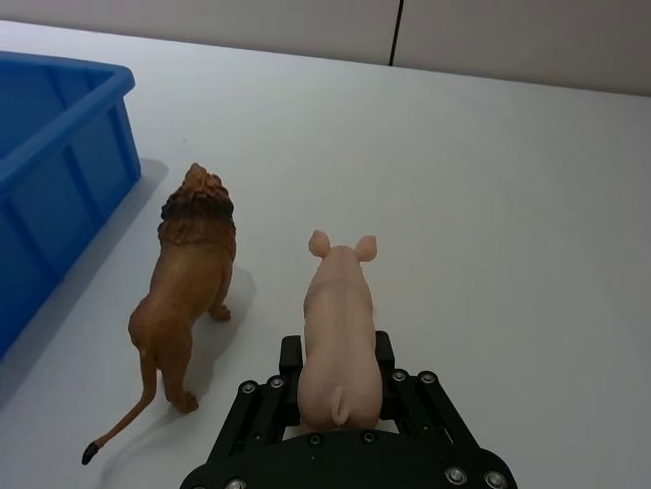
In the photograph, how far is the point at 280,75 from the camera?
0.430 meters

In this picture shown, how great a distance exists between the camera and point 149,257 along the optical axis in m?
0.233

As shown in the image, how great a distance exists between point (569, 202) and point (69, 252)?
1.104ft

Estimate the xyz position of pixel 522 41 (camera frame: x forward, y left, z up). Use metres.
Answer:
(0.452, -0.226, 0.232)

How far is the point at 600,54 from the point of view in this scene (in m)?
0.453

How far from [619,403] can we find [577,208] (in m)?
0.157

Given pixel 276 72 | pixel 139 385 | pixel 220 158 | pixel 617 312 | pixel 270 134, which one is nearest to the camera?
pixel 139 385

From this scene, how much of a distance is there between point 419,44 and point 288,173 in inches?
11.06

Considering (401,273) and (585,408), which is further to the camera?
(401,273)

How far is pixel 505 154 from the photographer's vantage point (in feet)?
1.128

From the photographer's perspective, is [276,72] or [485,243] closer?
[485,243]

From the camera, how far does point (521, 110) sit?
15.97 inches

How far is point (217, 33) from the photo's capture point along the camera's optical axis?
1.590ft

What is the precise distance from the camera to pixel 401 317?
0.214 m

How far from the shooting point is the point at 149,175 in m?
0.289

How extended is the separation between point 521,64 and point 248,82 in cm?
32.0

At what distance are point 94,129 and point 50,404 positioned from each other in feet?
0.471

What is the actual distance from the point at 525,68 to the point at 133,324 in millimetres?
510

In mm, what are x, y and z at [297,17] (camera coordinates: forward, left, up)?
(462, 31, 264)

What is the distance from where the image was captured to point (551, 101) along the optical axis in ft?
1.398

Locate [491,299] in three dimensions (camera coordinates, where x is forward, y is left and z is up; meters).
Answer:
(0.227, -0.095, -0.031)

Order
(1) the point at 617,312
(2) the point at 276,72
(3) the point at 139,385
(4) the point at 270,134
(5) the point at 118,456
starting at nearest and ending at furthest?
(5) the point at 118,456 → (3) the point at 139,385 → (1) the point at 617,312 → (4) the point at 270,134 → (2) the point at 276,72

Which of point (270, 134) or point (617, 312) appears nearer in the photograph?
point (617, 312)
